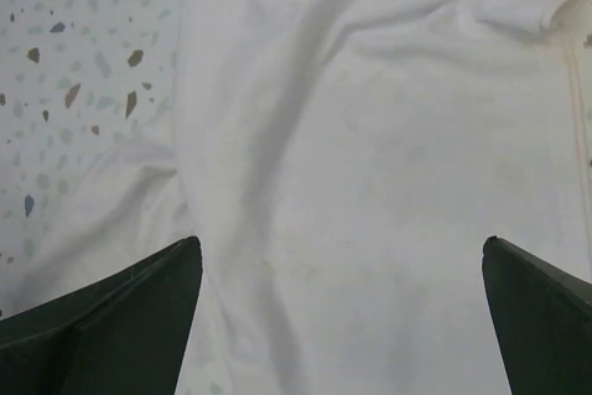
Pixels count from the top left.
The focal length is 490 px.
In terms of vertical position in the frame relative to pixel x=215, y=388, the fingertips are further up.
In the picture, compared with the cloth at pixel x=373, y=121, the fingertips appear lower.
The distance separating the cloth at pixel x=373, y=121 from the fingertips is 24.8 centimeters.
